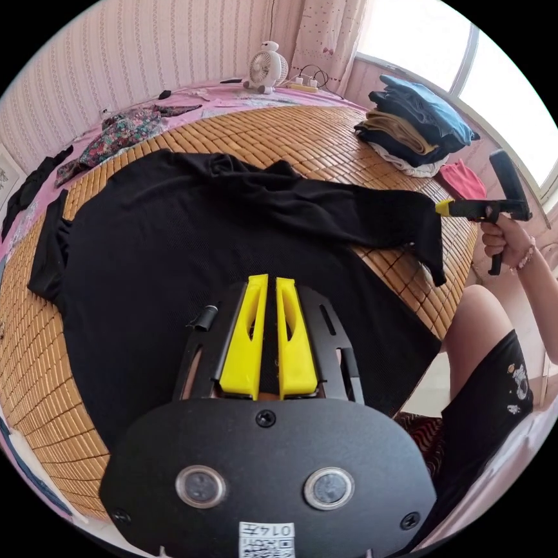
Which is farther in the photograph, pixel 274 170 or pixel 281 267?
pixel 274 170

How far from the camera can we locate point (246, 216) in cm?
27.7

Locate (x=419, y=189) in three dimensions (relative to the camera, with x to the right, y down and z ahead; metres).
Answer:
(0.425, -0.264, 0.407)

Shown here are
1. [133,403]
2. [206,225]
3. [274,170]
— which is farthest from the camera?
[274,170]

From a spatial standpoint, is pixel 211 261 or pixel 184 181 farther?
pixel 184 181

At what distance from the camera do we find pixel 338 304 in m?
0.231

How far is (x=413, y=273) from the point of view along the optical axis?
273mm

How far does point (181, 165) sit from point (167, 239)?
207mm

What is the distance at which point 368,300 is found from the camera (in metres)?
0.236

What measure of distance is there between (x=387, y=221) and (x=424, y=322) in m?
0.192

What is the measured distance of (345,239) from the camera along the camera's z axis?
0.274 metres

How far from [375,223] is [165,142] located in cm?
60.2

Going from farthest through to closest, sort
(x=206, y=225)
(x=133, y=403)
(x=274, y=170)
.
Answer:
(x=274, y=170) > (x=206, y=225) > (x=133, y=403)

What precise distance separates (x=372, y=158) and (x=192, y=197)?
0.510 metres

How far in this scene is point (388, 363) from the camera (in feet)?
0.664

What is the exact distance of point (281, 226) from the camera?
27.5cm

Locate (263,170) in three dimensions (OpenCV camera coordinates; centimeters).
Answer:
(-3.1, -22.1, 33.1)

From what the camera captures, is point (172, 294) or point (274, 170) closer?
point (172, 294)

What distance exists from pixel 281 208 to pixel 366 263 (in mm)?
164

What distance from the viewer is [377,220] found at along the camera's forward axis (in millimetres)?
302

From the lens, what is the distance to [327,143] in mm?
432

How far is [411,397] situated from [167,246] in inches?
16.65

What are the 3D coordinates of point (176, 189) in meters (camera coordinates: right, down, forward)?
(-0.197, -0.173, 0.292)
